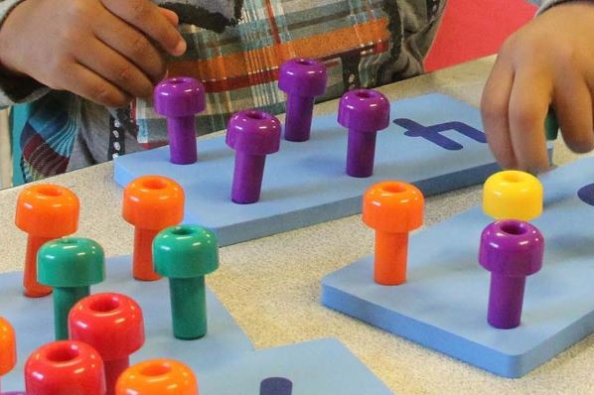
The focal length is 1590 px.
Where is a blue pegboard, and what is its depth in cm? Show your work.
Position in the image: (320, 169)
Edges: (120, 184), (484, 142)
Size in pixels = sqrt((484 - 120)^2 + (184 - 142)^2) = 366 px
True size ≈ 17.8 cm
Distance from the camera = focal length * true size / size in pixels = 1590 * 17.8 / 366 = 77.3 cm
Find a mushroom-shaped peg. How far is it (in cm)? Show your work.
Position in the image: (187, 275)
Edges: (184, 225), (190, 338)
Size in pixels = sqrt((190 - 184)^2 + (338 - 225)^2) = 113 px
True size ≈ 4.3 cm
Distance from the camera = focal length * true size / size in pixels = 1590 * 4.3 / 113 = 60.5 cm
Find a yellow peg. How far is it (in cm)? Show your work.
Position in the image: (513, 196)
Edges: (483, 194), (542, 198)
Size in pixels = sqrt((542 - 483)^2 + (198 - 194)^2) = 59 px
True size ≈ 2.5 cm
Distance from the camera = focal length * true size / size in pixels = 1590 * 2.5 / 59 = 67.4 cm
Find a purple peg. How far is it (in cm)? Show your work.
Position in the image: (510, 267)
Edges: (502, 329), (515, 219)
Size in pixels = sqrt((515 - 502)^2 + (329 - 219)^2) = 111 px
True size ≈ 4.2 cm
Distance from the camera = focal length * true size / size in pixels = 1590 * 4.2 / 111 = 60.2 cm
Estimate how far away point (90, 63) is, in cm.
85.4
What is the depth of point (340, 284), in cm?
65.7
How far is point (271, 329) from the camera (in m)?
0.641
